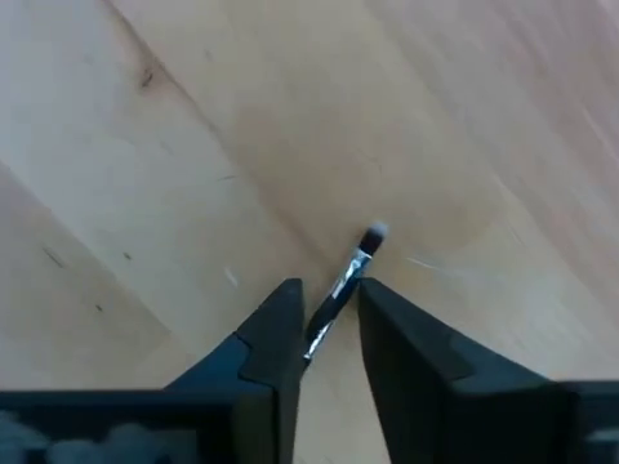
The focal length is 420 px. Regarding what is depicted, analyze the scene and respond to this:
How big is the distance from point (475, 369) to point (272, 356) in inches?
1.21

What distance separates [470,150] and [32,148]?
102 mm

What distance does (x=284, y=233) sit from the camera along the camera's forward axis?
10.1 centimetres

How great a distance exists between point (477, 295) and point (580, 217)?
0.031 metres

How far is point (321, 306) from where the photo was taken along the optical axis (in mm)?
105

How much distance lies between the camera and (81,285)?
10.1 cm

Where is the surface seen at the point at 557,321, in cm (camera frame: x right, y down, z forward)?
(6.4, 2.3, 10.9)

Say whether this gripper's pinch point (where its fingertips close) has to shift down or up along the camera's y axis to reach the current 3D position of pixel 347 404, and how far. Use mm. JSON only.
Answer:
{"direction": "down", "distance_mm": 28}

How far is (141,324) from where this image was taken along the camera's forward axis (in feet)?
0.341

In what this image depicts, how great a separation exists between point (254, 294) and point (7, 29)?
3.22 inches

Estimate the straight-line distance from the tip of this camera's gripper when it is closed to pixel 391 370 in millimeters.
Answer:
30

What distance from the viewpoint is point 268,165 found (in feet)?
0.322

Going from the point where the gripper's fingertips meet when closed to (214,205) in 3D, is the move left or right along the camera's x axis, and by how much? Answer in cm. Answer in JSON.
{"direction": "left", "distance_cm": 3.0}

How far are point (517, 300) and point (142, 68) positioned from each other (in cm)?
10.6

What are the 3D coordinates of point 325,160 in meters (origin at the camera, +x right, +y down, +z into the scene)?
(0.004, -0.017, 0.098)

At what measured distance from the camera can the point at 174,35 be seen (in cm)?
9.2

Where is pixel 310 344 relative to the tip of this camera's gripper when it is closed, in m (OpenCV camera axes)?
(-0.007, 0.011, -0.003)

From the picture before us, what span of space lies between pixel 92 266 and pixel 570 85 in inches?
4.77

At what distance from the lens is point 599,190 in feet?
0.338

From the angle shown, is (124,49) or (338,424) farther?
(338,424)

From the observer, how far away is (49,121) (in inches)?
3.68

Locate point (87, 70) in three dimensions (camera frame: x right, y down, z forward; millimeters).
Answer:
(-50, -36, 92)

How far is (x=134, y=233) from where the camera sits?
99mm
